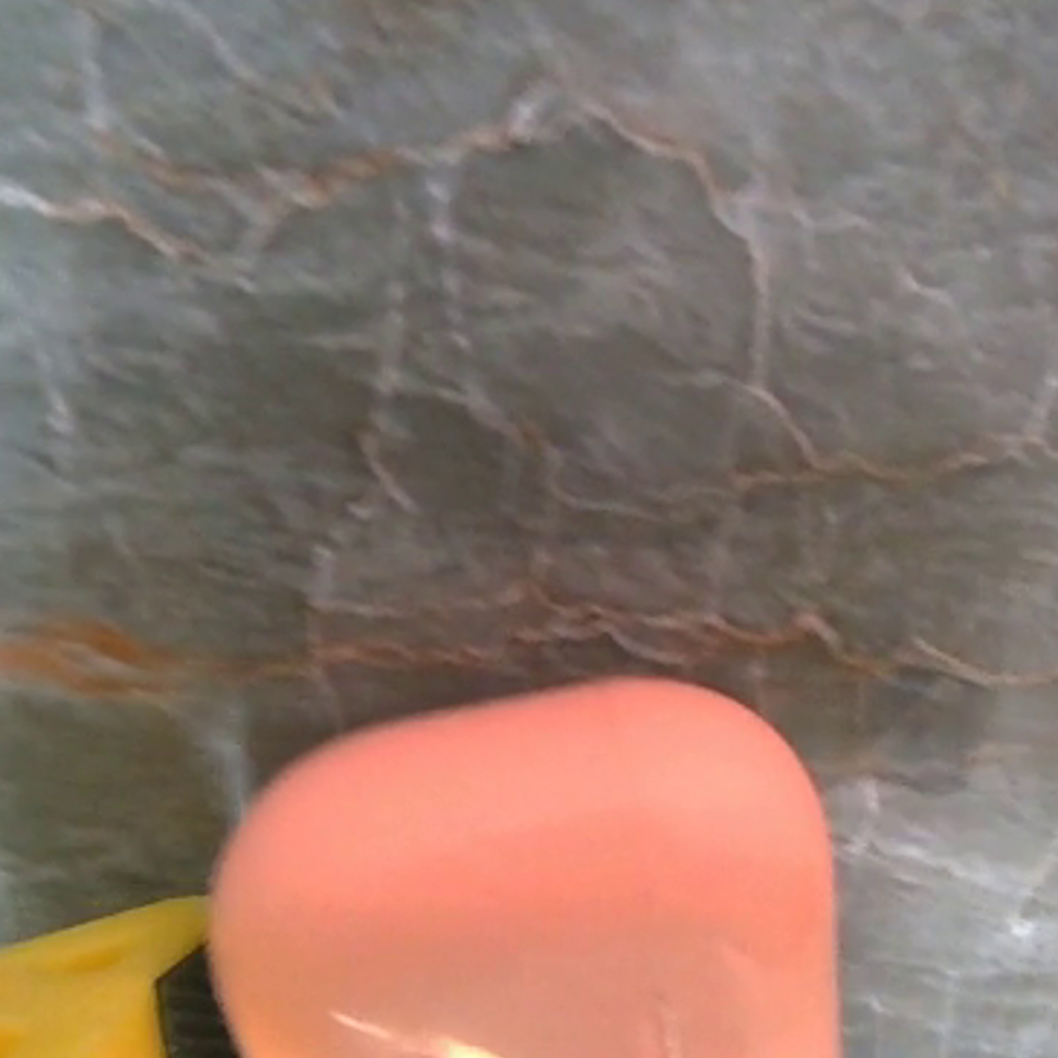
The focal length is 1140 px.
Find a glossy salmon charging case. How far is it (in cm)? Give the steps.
Position in the image: (526, 969)
Endpoints: (213, 956), (833, 956)
Span in pixels = 833 − 213 = 620 px
Actual span ≈ 4.4 cm
Depth = focal length × actual span ÷ span in pixels = 1140 × 4.4 ÷ 620 = 8.1 cm
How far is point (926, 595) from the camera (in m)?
0.093
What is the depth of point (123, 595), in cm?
8.0
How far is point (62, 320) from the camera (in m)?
0.072
